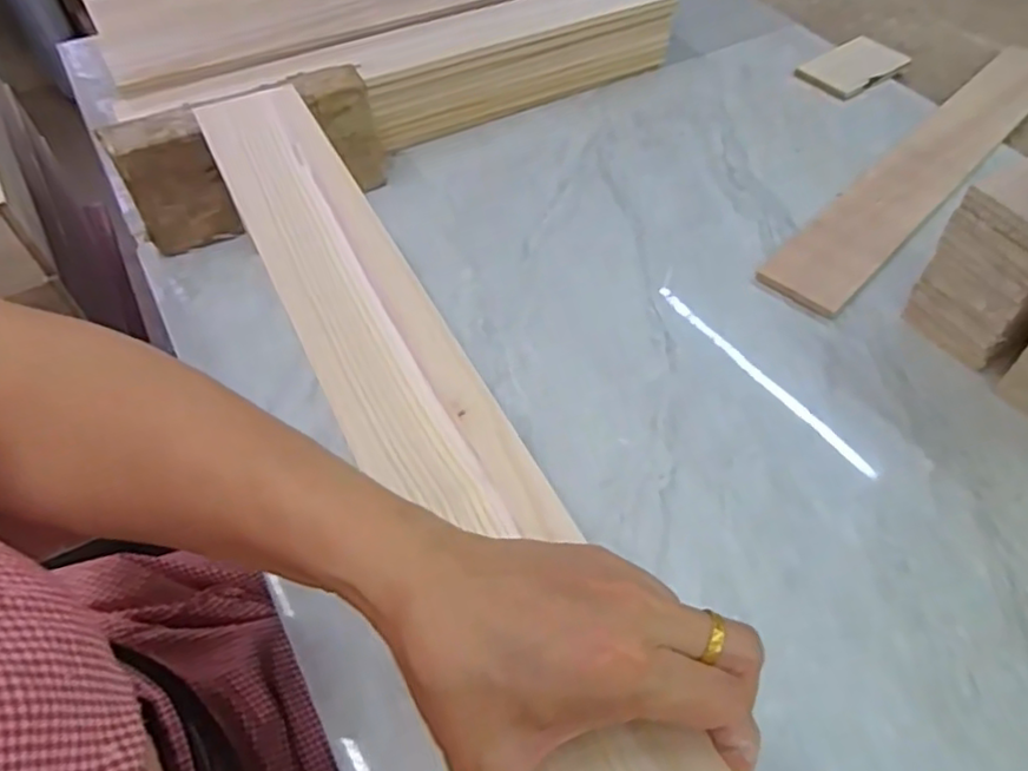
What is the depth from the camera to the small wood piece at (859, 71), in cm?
83.1
